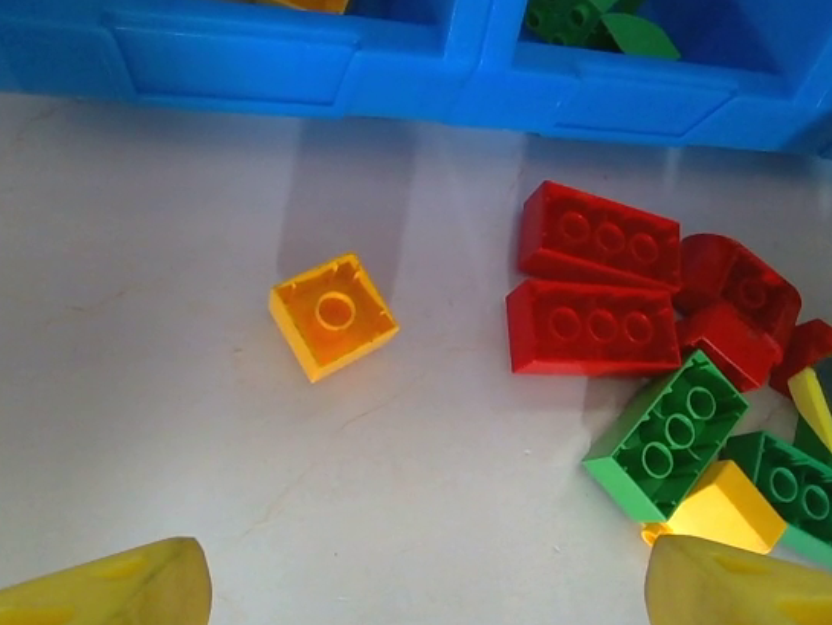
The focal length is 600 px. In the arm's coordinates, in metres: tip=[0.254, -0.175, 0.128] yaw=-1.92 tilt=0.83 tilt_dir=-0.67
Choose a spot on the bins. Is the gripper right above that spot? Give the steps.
Bins: at (235, 61)
Spot straight below the gripper: (318, 558)
Offset right in the picture ~ -0.039 m
Offset up in the picture ~ 0.145 m
Picture right, in the arm's axes = (cos(yaw), sin(yaw)) = (cos(-1.92), sin(-1.92)) = (-0.342, -0.940)
Picture up, in the arm's axes = (-sin(yaw), cos(yaw)) = (0.940, -0.342)
Move = offset right * picture right + offset up * picture up = -0.039 * (-0.342, -0.940) + 0.145 * (0.940, -0.342) = (0.150, -0.013) m
Goal = tip + move = (0.254, -0.175) + (0.150, -0.013) = (0.404, -0.188) m
Length of the move = sqrt(0.150**2 + (-0.013)**2) = 0.151 m
Lined up (within 0.02 m)? 0.151 >= 0.02, so no
